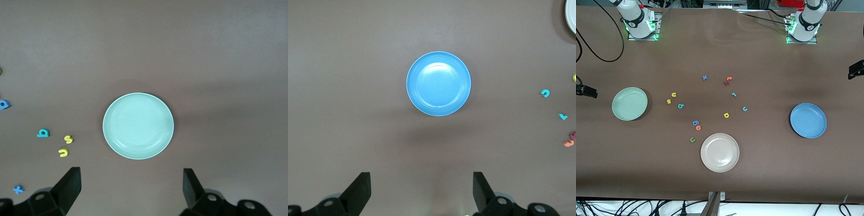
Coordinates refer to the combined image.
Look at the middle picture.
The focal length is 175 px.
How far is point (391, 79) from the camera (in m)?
0.55
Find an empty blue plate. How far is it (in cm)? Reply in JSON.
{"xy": [439, 84], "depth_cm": 55.2}
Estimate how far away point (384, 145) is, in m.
0.60
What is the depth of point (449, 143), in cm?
60.2
